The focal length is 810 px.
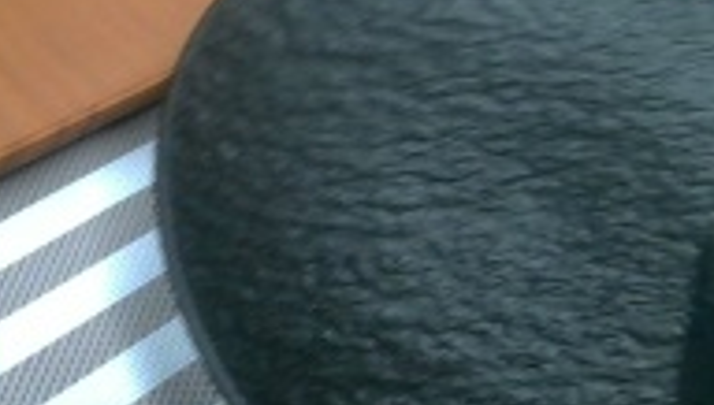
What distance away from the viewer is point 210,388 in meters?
0.19

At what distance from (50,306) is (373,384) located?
78 mm

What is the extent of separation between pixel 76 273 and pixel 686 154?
0.574ft

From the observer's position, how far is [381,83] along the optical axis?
9.03 inches

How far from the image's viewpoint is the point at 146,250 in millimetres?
199

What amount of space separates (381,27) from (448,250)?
2.74 inches

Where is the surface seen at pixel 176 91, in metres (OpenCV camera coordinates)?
(-0.045, -0.028, 0.196)

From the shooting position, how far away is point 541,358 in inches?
8.00

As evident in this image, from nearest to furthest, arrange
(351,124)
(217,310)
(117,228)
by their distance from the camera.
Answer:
(217,310), (117,228), (351,124)

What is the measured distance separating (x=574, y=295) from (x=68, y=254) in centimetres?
12.9

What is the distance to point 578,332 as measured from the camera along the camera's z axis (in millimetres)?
210

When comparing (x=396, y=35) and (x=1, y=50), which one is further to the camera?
(x=396, y=35)

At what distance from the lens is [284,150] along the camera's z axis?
0.21 metres

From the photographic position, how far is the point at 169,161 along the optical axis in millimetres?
186

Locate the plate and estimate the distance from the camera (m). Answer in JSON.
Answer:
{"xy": [537, 254], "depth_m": 0.218}

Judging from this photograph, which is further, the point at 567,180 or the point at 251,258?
the point at 567,180

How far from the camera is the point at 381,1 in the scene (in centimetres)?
23.9

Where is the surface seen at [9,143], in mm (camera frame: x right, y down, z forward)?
(-90, -15, 200)
